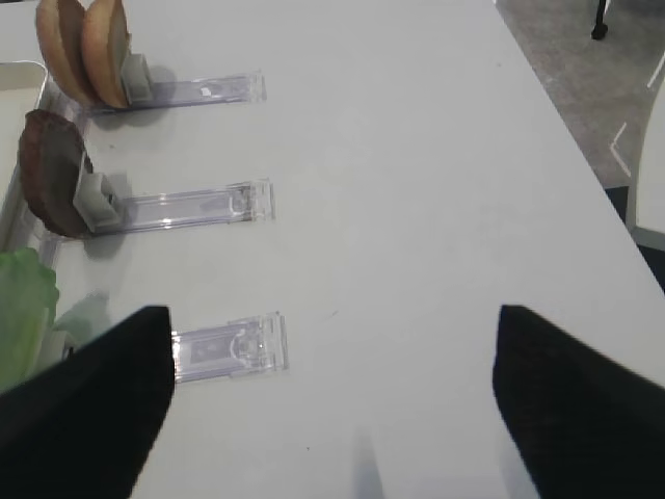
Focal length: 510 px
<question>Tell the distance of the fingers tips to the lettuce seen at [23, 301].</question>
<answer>Approximately 9.6 in.</answer>
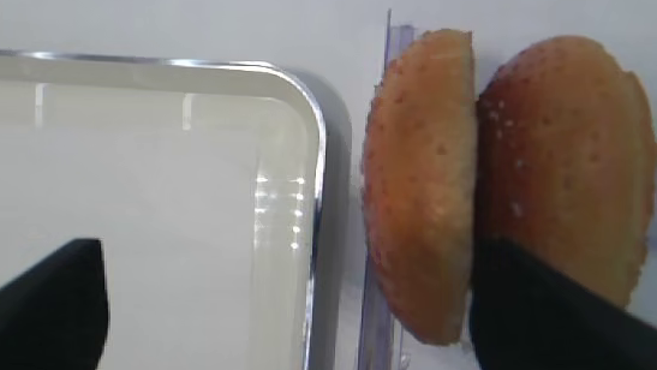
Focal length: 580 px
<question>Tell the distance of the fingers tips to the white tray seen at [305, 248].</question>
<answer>Approximately 4.9 in.</answer>
